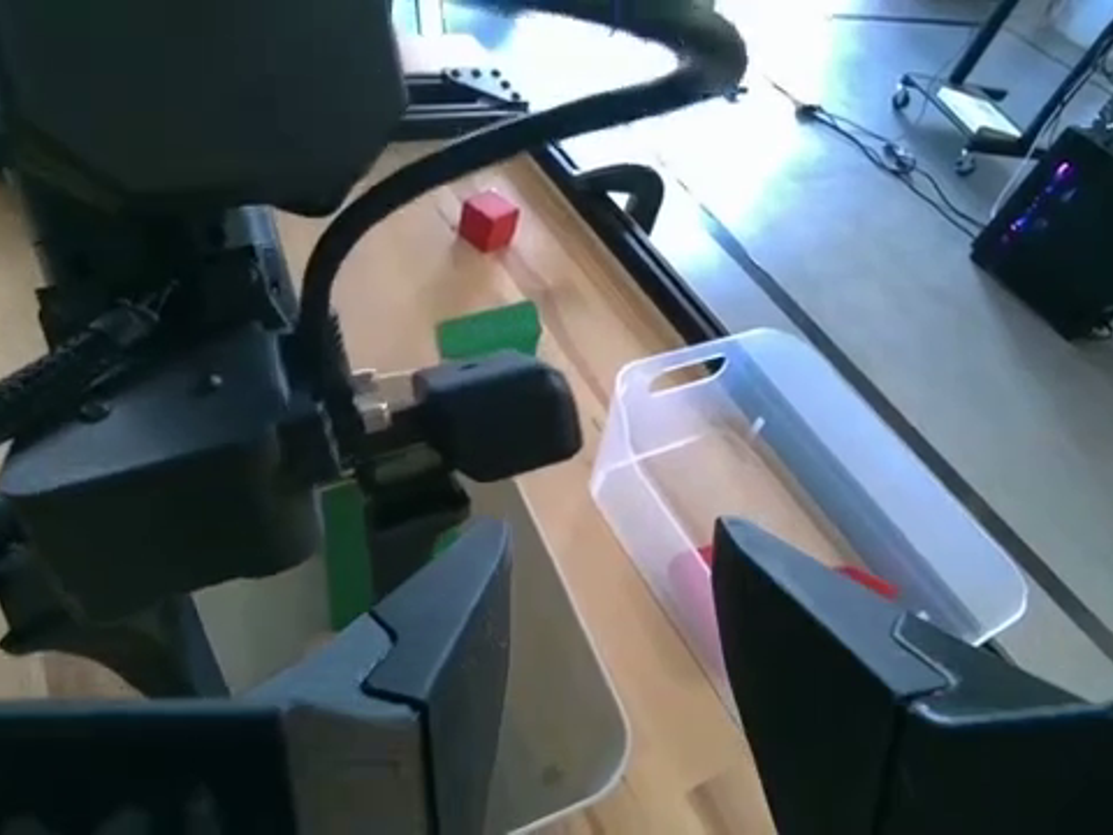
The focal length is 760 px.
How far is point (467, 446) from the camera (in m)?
0.175
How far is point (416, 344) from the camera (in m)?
0.474
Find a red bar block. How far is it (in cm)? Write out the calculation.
Position in the image: (492, 216)
Endpoints: (476, 245), (501, 195)
Apparent span = sqrt((501 - 476)^2 + (245 - 195)^2) = 56 px
Real span ≈ 4.0 cm
Depth = focal length * real span / apparent span = 760 * 4.0 / 56 = 54.3 cm
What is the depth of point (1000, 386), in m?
2.222
